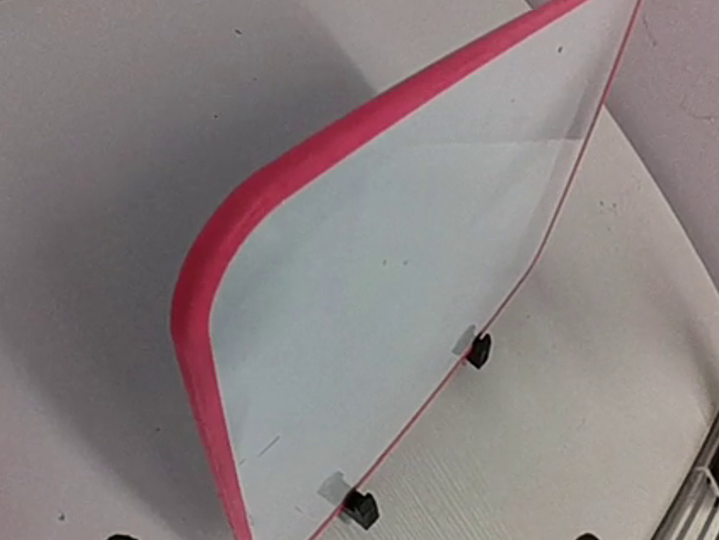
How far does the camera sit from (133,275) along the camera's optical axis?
1.148 feet

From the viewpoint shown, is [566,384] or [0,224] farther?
[566,384]

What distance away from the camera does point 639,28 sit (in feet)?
2.204

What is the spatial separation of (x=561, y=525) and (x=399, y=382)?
0.258m

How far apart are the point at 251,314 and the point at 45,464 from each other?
24.8 cm

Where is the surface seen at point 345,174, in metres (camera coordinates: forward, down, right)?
(0.120, -0.020, -0.003)

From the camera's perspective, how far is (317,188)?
0.370ft

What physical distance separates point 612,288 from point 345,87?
1.123 ft

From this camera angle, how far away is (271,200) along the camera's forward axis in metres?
0.103

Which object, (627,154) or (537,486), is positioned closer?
(537,486)

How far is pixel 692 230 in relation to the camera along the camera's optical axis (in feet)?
2.378

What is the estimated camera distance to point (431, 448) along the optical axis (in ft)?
1.322

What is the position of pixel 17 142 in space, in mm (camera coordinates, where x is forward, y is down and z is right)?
(341, -87, -232)

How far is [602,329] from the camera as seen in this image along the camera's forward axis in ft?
1.783

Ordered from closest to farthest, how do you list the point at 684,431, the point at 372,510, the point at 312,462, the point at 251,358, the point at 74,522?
the point at 251,358 < the point at 312,462 < the point at 74,522 < the point at 372,510 < the point at 684,431

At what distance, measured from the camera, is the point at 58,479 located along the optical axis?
0.929ft

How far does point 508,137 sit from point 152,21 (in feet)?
1.146

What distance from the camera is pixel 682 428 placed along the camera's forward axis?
554 mm

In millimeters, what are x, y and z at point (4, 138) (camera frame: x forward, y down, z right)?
(337, -89, -241)

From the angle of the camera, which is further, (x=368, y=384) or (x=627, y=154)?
(x=627, y=154)

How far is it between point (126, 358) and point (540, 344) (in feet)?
1.124

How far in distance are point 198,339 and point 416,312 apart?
0.466 ft

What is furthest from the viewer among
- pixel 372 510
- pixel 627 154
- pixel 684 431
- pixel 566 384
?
pixel 627 154
